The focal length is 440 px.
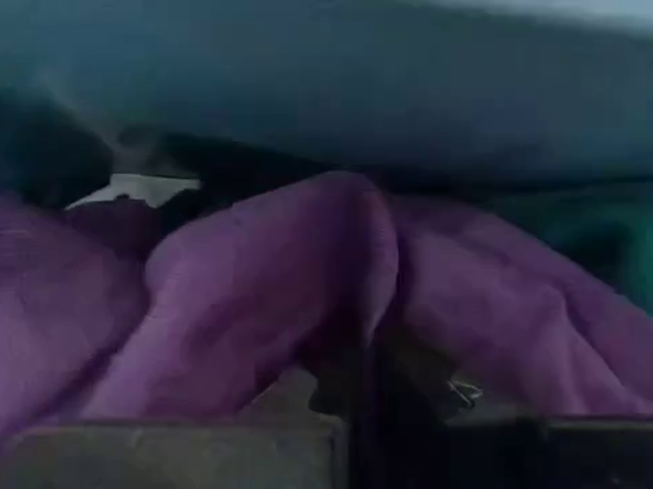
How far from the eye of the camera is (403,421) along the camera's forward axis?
72mm

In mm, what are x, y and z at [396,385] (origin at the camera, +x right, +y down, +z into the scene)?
(12, 24, 74)

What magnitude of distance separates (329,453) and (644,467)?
2.6cm

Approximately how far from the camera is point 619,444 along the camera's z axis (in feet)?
0.115

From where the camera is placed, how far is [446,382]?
0.067 meters

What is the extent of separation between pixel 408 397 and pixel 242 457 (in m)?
0.039

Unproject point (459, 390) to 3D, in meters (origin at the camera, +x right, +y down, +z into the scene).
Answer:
(0.020, 0.022, 0.065)

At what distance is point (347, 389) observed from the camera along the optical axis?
2.59 inches

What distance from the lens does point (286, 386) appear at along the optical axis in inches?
2.58

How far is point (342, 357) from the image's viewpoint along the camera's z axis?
77 millimetres

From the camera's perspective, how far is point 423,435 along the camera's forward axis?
6.2 centimetres

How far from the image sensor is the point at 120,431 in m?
0.035

